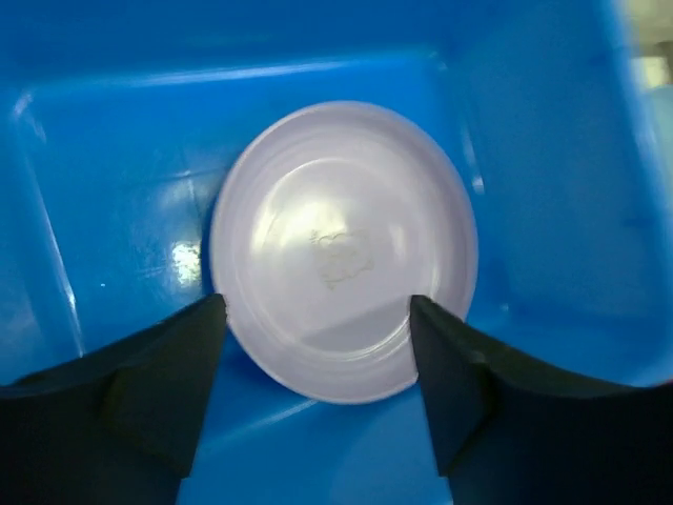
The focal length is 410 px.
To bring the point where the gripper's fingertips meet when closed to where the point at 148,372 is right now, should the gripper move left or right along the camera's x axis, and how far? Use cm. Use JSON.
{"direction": "left", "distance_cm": 3.5}

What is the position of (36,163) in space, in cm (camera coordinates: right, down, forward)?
(-17.7, -5.5, 23.8)

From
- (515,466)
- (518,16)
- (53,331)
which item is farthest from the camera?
(518,16)

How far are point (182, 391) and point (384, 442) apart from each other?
0.567 ft

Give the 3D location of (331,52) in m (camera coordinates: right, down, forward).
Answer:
(-0.005, -0.149, 0.296)

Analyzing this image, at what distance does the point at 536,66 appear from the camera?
0.30 metres

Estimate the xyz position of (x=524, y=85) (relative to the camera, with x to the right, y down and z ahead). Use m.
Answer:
(0.140, -0.131, 0.309)

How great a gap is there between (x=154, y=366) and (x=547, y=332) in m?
0.32

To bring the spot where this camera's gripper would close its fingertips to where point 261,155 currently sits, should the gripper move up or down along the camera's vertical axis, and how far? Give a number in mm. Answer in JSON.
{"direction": "up", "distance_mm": 77}

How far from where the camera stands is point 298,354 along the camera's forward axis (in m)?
0.25

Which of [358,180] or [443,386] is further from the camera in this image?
[358,180]

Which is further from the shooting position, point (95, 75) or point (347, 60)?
point (347, 60)

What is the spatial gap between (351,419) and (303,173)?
164mm

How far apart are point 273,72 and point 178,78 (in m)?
0.07

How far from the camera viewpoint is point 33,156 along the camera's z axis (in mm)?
237

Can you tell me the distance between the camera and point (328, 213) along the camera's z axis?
0.867 ft

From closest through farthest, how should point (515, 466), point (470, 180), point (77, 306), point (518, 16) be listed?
point (515, 466) → point (77, 306) → point (518, 16) → point (470, 180)

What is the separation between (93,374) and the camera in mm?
76

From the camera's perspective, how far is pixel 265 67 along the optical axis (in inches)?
11.39

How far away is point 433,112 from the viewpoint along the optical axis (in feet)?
1.18

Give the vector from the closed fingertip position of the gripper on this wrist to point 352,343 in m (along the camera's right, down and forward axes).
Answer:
(0.014, 0.038, 0.115)

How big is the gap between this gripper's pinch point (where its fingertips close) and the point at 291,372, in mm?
110

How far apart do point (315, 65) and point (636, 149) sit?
0.737 ft

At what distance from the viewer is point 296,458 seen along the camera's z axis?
24.9 cm

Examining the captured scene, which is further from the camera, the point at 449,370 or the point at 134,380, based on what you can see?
the point at 449,370

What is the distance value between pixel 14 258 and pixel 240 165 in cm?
12.2

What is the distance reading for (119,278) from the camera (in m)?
0.25
